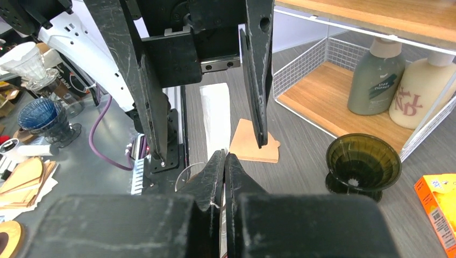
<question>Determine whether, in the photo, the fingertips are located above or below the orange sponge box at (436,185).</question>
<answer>Above.</answer>
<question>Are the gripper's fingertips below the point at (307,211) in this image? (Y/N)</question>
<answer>N.</answer>
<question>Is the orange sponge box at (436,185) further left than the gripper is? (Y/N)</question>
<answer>N.</answer>
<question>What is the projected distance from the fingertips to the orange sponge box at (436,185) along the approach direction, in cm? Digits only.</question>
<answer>7.7</answer>
